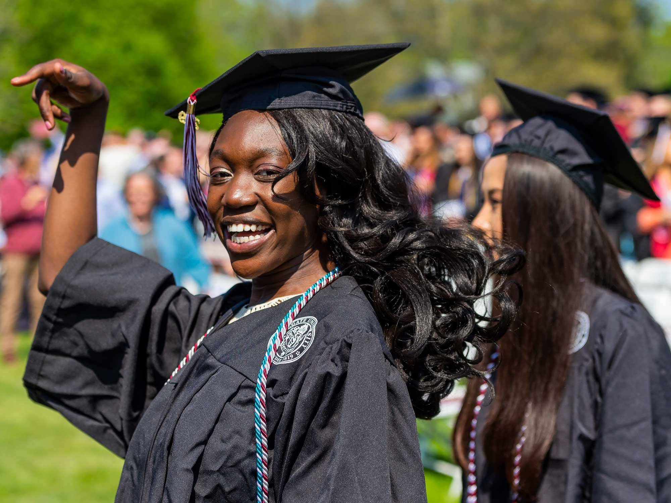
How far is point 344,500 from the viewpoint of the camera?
1.47m

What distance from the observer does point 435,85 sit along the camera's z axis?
1742cm

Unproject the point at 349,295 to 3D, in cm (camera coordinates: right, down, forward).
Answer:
(3, 11, 182)

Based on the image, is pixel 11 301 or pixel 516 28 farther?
pixel 516 28

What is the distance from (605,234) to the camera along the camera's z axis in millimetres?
2637

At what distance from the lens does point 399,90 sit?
57.6ft

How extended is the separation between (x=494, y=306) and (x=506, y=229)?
0.29 meters

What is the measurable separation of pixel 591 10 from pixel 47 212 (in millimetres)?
28834

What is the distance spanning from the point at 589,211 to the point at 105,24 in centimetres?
2243

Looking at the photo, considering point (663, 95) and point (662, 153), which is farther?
point (663, 95)

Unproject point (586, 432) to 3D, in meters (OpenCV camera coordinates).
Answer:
(0.82, 0.59, 2.39)

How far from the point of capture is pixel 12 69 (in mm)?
17969

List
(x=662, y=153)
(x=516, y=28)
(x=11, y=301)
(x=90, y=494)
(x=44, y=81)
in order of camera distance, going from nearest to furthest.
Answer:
(x=44, y=81) < (x=90, y=494) < (x=662, y=153) < (x=11, y=301) < (x=516, y=28)

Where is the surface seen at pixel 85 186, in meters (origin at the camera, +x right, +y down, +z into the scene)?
(-0.79, -0.20, 2.29)

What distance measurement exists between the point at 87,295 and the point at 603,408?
1.66m

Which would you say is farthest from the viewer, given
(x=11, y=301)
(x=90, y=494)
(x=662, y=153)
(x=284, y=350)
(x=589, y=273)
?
(x=11, y=301)

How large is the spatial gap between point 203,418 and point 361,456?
16.3 inches

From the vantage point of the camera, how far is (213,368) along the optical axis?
1.81 m

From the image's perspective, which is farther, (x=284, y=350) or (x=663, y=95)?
(x=663, y=95)

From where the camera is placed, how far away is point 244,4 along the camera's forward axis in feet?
136

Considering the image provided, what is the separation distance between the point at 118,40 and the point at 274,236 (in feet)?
72.8

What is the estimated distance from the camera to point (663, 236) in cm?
620

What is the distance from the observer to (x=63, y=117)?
227 centimetres
